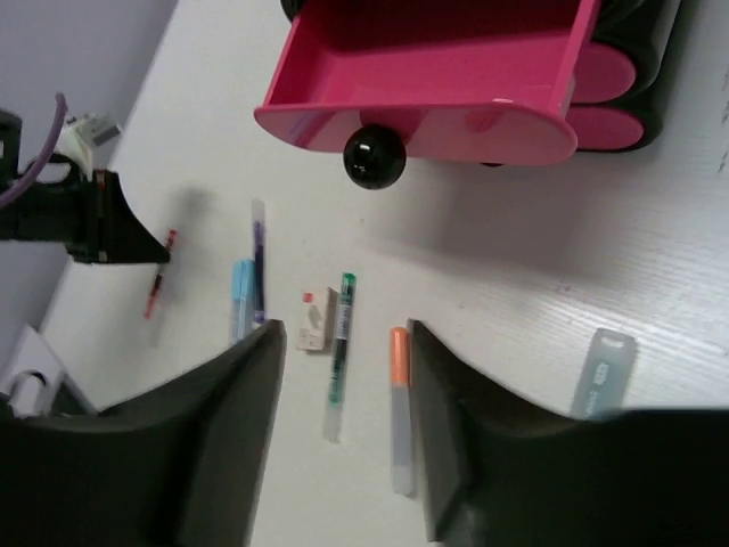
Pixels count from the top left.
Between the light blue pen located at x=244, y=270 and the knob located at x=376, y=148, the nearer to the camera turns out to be the knob.
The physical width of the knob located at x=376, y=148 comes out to 30 millimeters.
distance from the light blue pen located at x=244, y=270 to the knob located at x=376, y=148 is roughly 297 millimeters
